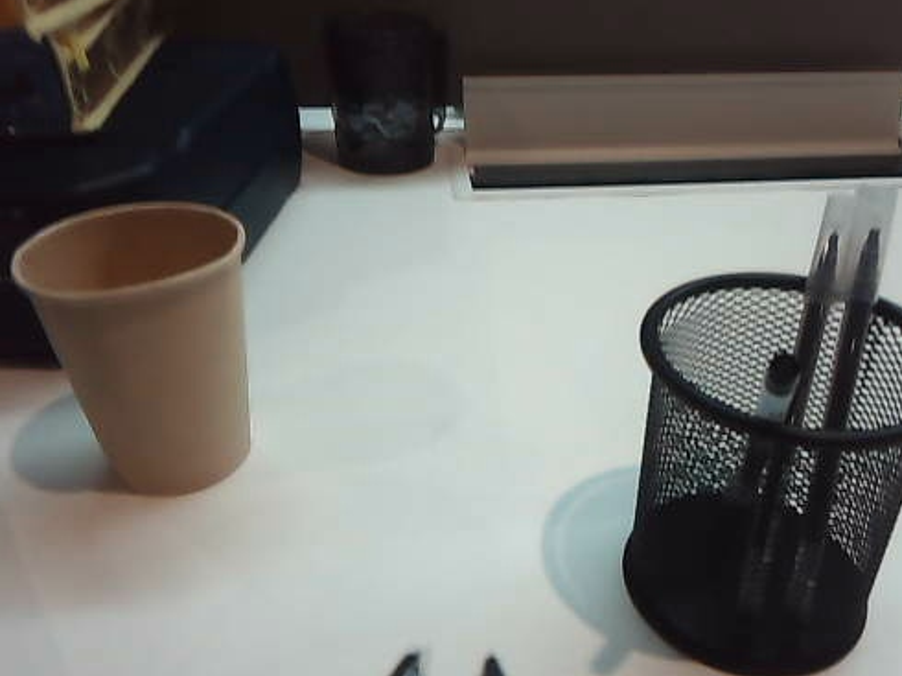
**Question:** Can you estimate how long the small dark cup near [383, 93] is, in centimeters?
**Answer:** 11.9 centimeters

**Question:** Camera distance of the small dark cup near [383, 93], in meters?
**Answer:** 0.599 meters

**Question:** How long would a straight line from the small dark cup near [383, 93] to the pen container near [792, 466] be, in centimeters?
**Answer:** 47.1 centimeters

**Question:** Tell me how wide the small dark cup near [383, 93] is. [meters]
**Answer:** 0.080 meters

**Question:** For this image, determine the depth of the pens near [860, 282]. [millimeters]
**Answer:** 264 millimeters

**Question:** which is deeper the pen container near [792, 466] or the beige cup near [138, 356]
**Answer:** The beige cup

